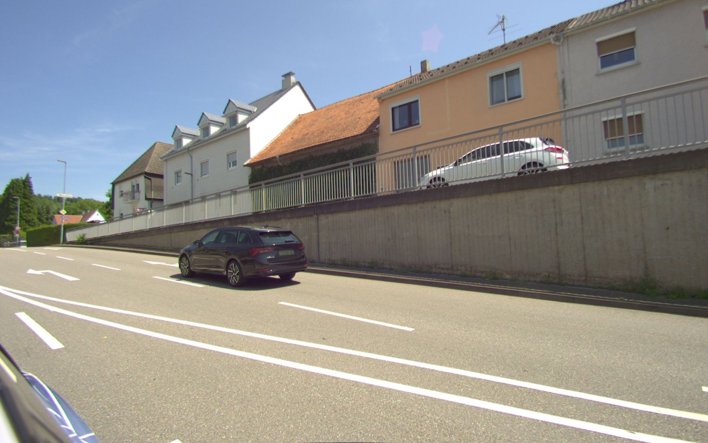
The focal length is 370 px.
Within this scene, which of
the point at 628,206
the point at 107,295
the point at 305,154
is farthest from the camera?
the point at 305,154

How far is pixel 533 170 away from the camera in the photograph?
9.42 metres

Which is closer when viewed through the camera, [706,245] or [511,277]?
[706,245]

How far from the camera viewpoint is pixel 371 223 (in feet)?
37.5

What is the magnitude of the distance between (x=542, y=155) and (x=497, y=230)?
2.08m

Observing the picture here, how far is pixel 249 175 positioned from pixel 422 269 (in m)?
19.8

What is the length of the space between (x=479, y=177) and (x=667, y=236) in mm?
4412

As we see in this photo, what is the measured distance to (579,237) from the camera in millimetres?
7785

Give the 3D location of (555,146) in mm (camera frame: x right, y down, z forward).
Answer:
(5286, -1846, 9400)

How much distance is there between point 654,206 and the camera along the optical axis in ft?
23.0

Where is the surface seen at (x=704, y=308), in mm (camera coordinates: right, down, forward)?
(5556, 1343, 5744)

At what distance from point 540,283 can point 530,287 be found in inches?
28.8

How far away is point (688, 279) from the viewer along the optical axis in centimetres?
667

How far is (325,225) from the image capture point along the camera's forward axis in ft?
41.8

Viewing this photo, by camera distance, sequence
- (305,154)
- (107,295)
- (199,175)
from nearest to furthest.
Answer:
(107,295), (305,154), (199,175)

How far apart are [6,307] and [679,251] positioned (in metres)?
12.6

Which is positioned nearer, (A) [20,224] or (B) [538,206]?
(B) [538,206]

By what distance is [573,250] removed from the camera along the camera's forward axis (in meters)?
7.84

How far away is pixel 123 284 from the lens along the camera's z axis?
9645 mm

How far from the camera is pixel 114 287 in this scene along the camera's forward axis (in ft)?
30.2

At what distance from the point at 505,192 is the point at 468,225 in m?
1.19

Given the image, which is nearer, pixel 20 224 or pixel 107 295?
pixel 107 295

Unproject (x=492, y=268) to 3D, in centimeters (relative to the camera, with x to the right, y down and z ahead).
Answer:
(352, 115, 896)
